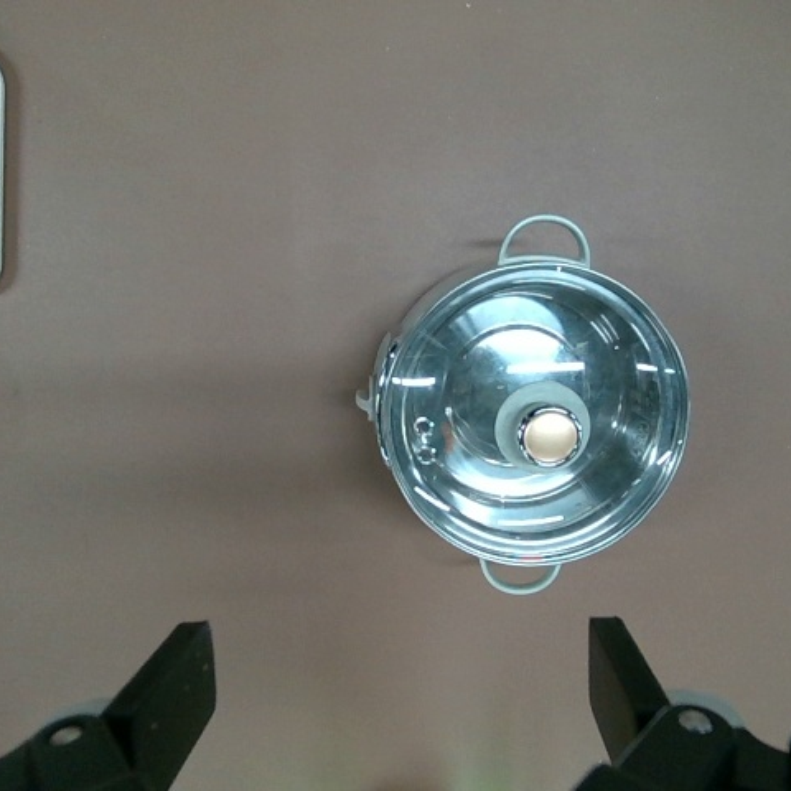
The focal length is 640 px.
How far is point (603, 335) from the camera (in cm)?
54.6
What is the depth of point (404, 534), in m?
0.644
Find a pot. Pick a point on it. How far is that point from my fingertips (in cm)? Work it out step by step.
Where the fingertips would meet: at (402, 630), depth ≈ 16.4 cm
Pot: at (526, 396), depth ≈ 46.5 cm
Forward = object depth − fingertip depth = 46.5 − 16.4 = 30.1 cm
Right of the fingertips ≈ 7.1 cm
Down from the fingertips ≈ -6.1 cm
Straight-line distance = √(forward² + right² + down²) = √(30.1² + 7.1² + (-6.1)²) = 31.5 cm
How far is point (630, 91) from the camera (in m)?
0.579
